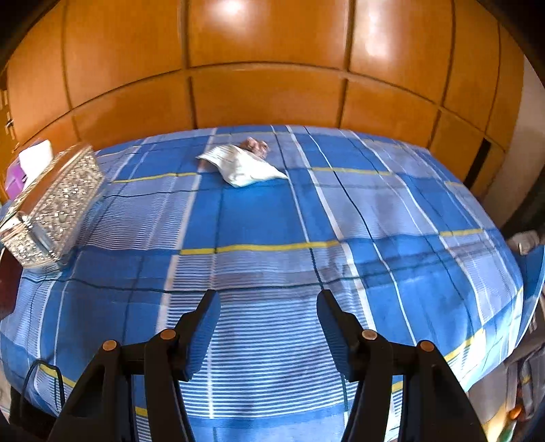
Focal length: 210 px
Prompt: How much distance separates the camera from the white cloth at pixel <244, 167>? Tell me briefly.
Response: Its depth is about 26.3 cm.

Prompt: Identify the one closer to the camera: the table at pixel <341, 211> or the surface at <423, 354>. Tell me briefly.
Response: The surface at <423, 354> sits closer.

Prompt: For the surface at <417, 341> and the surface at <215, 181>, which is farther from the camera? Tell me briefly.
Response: The surface at <215, 181>.

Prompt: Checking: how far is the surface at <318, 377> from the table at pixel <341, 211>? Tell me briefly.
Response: My estimate is 19.6 cm.

